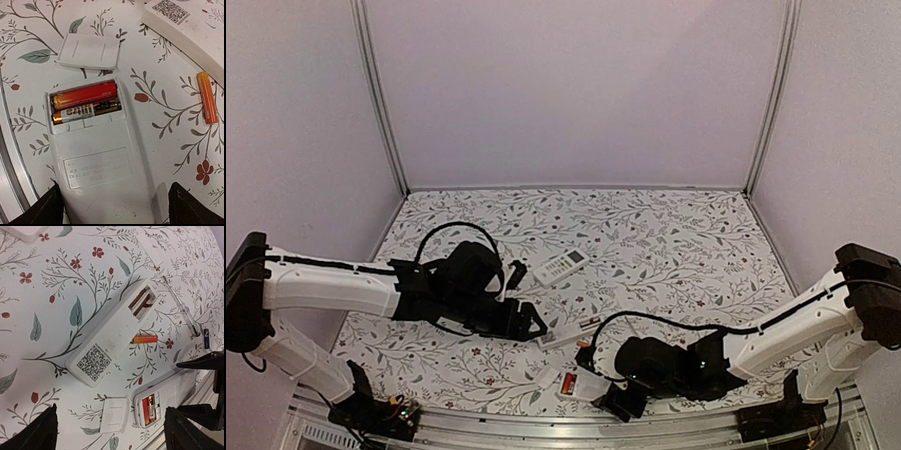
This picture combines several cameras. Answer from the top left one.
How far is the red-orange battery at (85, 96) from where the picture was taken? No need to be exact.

Roughly 10 centimeters from the viewpoint.

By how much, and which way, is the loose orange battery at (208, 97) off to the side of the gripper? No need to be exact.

Something like 7 centimeters right.

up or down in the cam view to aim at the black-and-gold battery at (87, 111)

Go up.

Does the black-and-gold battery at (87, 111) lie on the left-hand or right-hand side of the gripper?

Confirmed: left.

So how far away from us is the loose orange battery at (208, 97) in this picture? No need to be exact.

Estimated at 11 centimeters.

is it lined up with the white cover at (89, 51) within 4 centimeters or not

No

